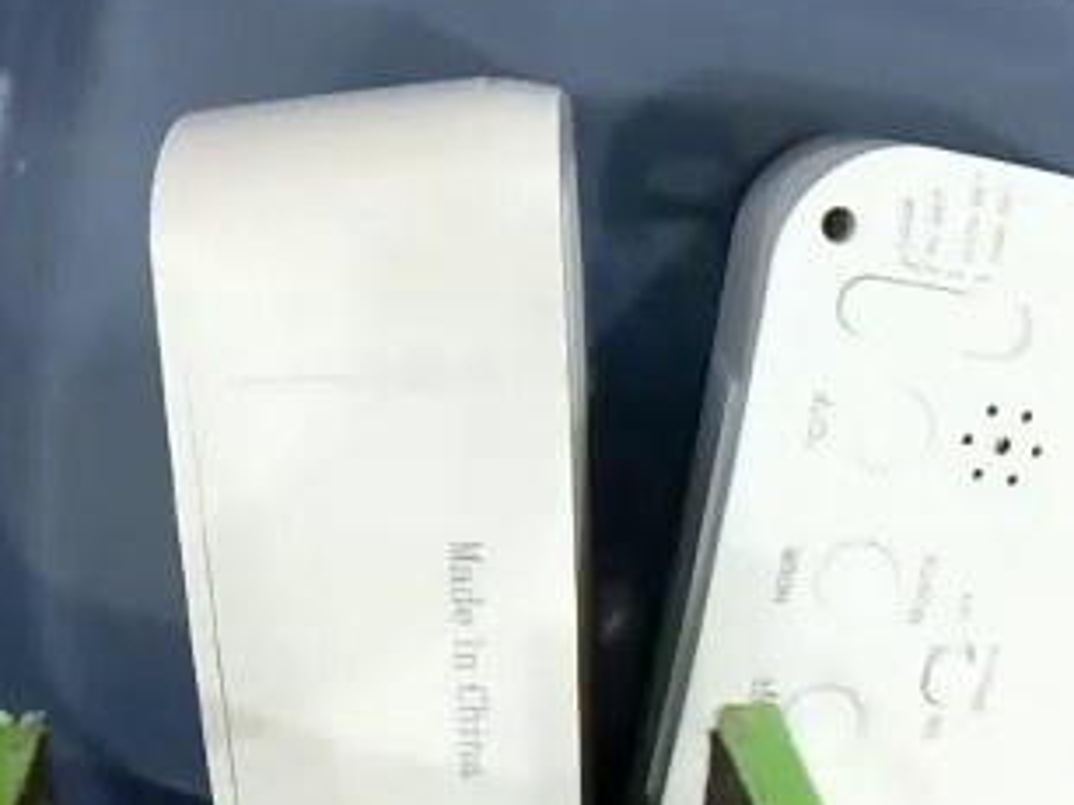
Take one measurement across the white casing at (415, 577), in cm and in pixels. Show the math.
True span: about 4.7 cm
Opposite edges: (185, 590), (580, 568)
Span in the image = sqrt((580 - 185)^2 + (590 - 568)^2) = 396 px
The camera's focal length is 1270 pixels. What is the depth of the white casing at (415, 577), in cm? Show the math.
Depth = focal length * true span / span in the image = 1270 * 4.7 / 396 = 15.1 cm
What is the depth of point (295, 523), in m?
0.146
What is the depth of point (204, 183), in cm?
14.2
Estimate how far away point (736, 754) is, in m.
0.131
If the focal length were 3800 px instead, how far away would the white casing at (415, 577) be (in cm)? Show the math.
Depth = focal length * true span / span in the image = 3800 * 4.7 / 396 = 45.1 cm
